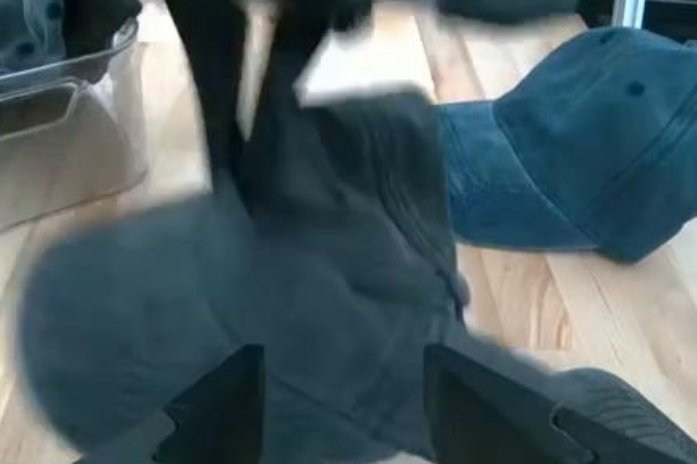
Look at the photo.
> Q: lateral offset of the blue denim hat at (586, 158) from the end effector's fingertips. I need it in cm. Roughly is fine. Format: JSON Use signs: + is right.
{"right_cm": 17}
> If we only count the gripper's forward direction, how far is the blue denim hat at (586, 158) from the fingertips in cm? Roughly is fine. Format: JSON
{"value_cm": 23}
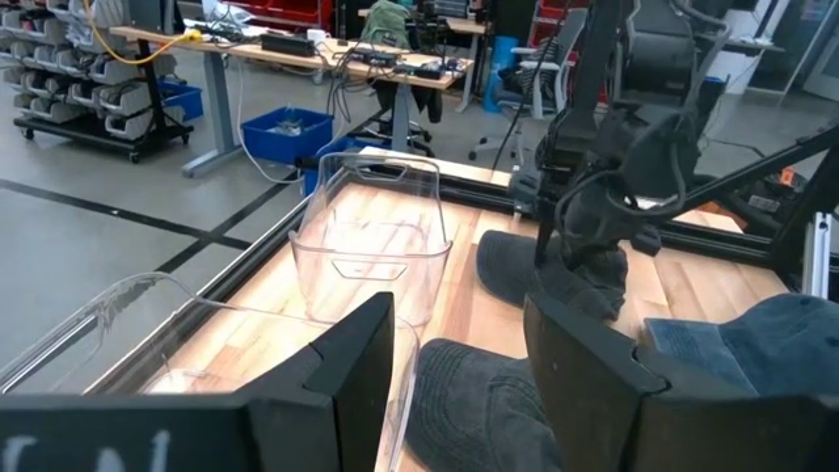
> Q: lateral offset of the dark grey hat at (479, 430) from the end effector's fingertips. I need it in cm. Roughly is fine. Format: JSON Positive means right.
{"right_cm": 3}
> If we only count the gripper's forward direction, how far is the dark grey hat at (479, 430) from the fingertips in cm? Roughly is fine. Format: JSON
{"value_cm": 17}
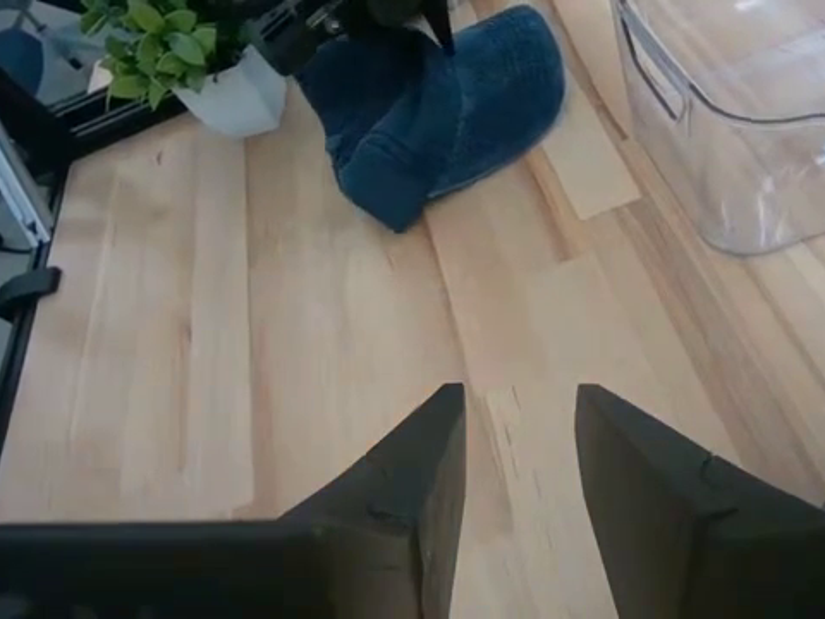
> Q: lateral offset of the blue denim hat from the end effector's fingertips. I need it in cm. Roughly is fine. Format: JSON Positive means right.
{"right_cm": -4}
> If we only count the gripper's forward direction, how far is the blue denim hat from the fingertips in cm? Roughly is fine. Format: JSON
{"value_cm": 29}
